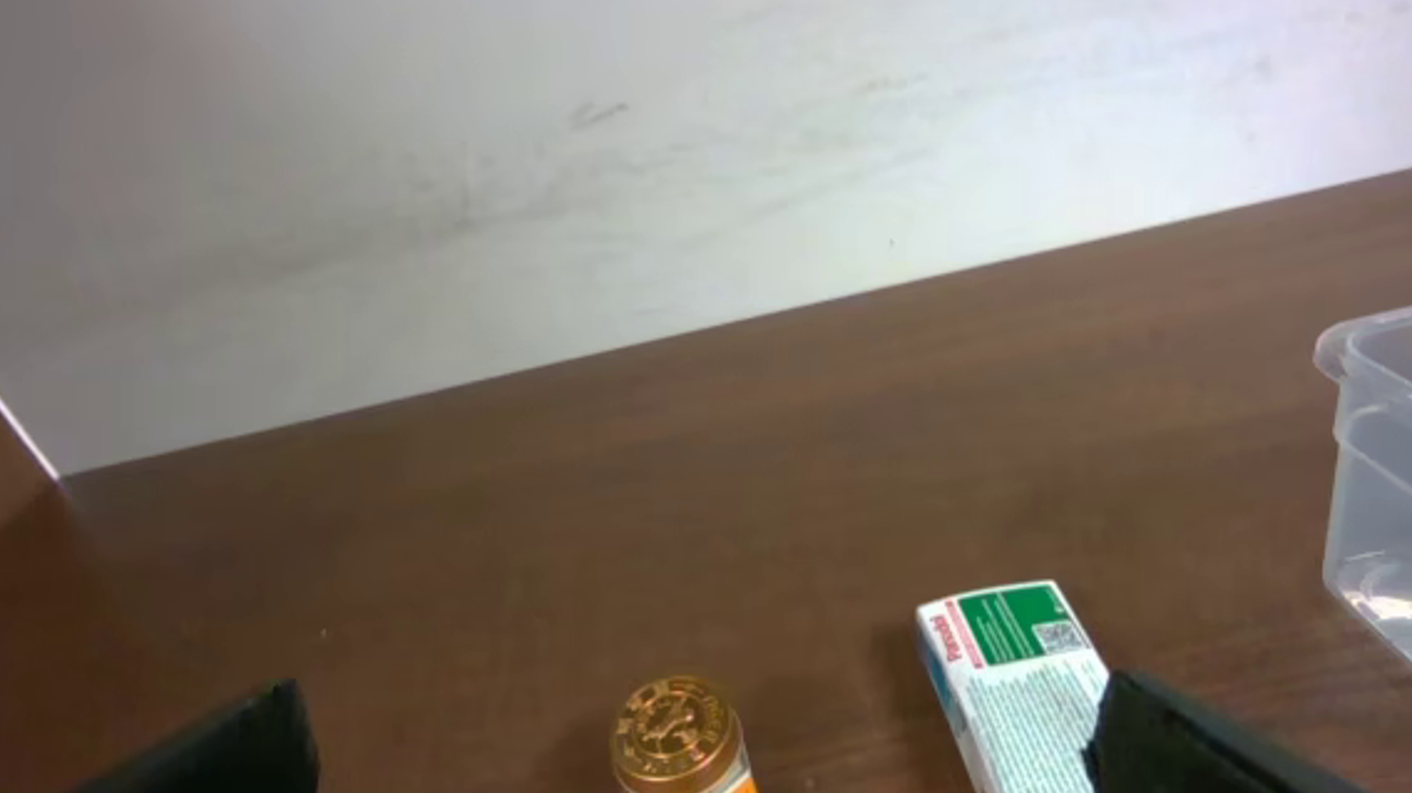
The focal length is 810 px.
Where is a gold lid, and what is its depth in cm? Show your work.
Pixel: (677, 727)
Opposite edges: (612, 738), (739, 738)
Size in the image = 739 - 612 = 127 px
Real size ≈ 3.9 cm
Distance = focal length × real size / size in the image = 810 × 3.9 / 127 = 24.9 cm
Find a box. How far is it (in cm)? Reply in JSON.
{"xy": [1015, 667], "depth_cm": 26.2}
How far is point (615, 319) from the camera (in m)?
0.633
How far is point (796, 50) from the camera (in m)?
0.543
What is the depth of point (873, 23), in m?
0.537
